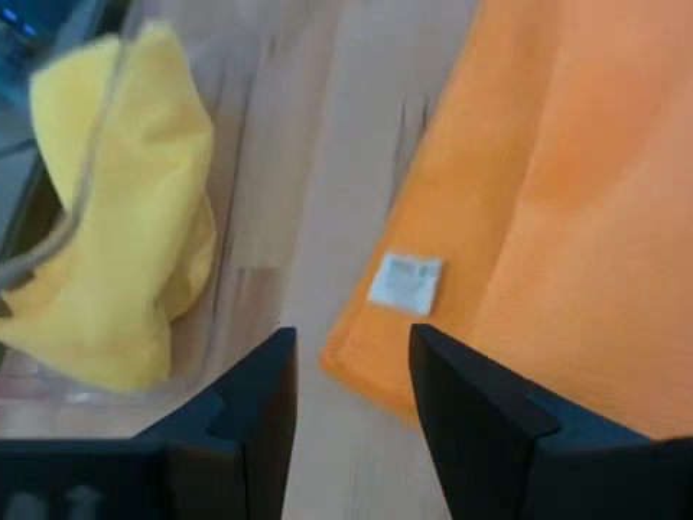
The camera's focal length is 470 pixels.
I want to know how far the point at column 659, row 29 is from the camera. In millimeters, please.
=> approximately 166 mm
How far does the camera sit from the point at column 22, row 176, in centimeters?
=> approximately 33.7 cm
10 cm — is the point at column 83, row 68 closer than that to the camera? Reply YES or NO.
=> NO
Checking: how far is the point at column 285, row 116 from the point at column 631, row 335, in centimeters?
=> approximately 18.1 cm
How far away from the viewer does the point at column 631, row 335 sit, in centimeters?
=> approximately 14.0 cm
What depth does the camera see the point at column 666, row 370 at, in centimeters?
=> approximately 13.3 cm
